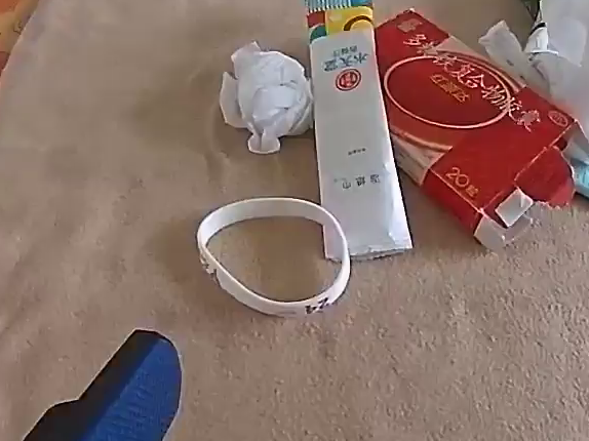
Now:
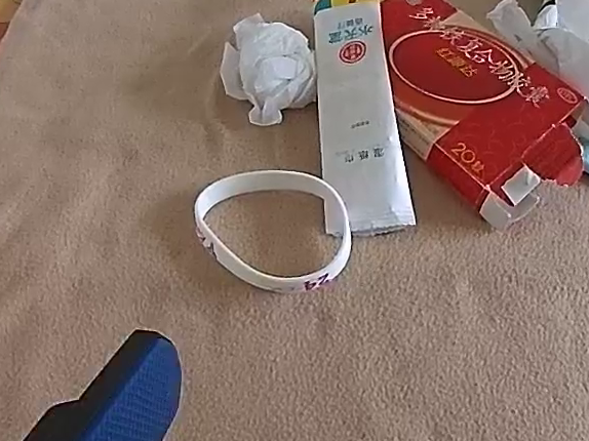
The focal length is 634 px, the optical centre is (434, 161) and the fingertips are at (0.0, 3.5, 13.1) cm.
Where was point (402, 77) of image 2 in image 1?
[397, 103]
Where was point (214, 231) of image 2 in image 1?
[217, 257]
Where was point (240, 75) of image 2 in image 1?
[239, 104]
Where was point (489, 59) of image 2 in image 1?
[482, 84]
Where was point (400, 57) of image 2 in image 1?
[394, 84]
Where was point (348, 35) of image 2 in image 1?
[343, 63]
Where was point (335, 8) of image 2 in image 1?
[329, 36]
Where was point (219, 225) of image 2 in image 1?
[221, 252]
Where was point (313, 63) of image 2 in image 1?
[310, 91]
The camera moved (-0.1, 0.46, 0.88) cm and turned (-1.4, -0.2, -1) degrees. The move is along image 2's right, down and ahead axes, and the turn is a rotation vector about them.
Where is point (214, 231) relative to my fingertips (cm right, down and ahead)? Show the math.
In image 1: (217, 257)
Lens distortion: small
With the camera's turn undone = (217, 257) rotated by (1.4, 0.2, 1) degrees = (219, 237)
Parallax in y = 237 - 231 = 6 px, too small to triangulate
Depth ~ 27.2 cm
Right of the camera ~ -9.9 cm
Down from the camera ~ 3.1 cm
From the fingertips = (right, down, depth) - fingertips = (-9.9, 3.1, 27.2) - (0.0, 3.5, 13.1) = (-9.9, -0.4, 14.1) cm
Would the fingertips close on that exact spot? no
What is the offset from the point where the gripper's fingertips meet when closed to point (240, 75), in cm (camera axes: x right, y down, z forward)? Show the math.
In image 1: (239, 104)
Lens distortion: too large to triangulate
Depth ~ 31.7 cm
Right of the camera ~ -10.1 cm
Down from the camera ~ -4.5 cm
From the fingertips = (right, down, depth) - fingertips = (-10.1, -4.5, 31.7) - (0.0, 3.5, 13.1) = (-10.1, -8.0, 18.6) cm
Would the fingertips close on that exact spot? no
